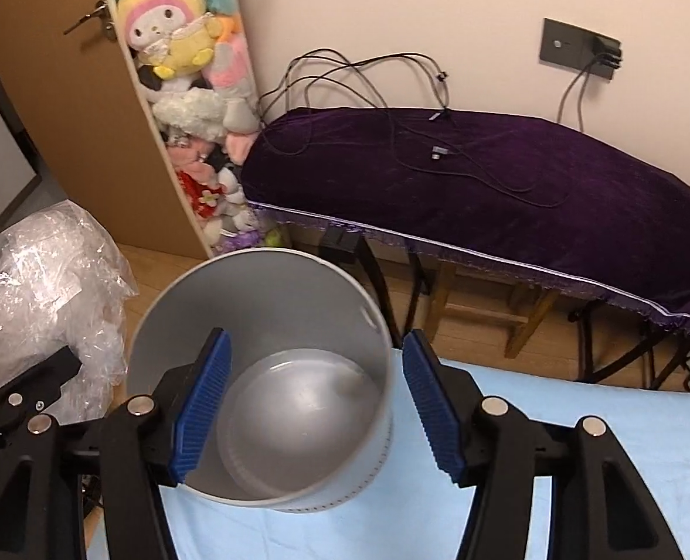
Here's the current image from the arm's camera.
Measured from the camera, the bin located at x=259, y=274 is 35 cm away.
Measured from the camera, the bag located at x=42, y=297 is 11 cm away.
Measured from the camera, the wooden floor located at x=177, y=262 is 136 cm away.
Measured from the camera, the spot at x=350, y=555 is 38 cm away.
